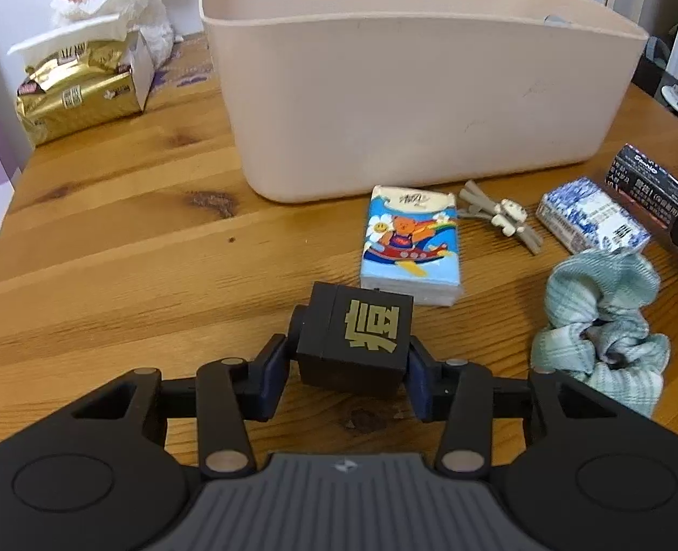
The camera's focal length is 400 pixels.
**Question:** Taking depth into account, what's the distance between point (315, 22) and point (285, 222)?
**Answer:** ~0.121 meters.

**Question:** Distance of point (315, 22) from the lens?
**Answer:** ~0.141 meters.

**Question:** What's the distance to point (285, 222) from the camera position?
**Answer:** ~0.236 meters.

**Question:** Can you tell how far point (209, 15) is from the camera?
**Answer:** ~0.209 meters.

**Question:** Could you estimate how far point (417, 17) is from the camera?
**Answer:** ~0.143 meters.

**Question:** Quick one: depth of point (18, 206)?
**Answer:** ~0.258 meters.

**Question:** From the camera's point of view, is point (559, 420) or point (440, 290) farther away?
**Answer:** Point (440, 290).

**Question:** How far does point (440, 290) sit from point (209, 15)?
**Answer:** ~0.218 meters.

